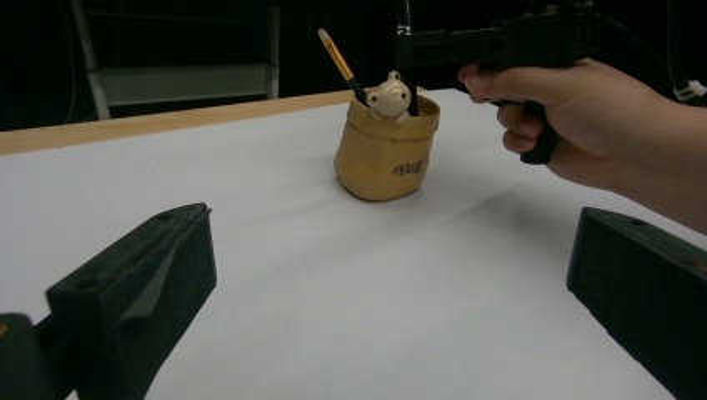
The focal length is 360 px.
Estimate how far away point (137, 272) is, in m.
0.060
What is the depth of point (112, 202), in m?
0.267
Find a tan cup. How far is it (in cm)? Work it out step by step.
Location: (381, 162)
Endpoints: (344, 135), (429, 157)
Span in the image = √((429 - 344)² + (157 - 135)²) = 88 px
Actual span ≈ 7.7 cm
Depth = focal length · actual span / span in the image = 360 · 7.7 / 88 = 31.5 cm
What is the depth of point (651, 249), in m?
0.068
